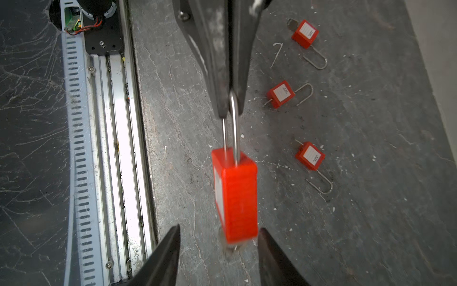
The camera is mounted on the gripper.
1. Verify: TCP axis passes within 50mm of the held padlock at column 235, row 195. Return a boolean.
True
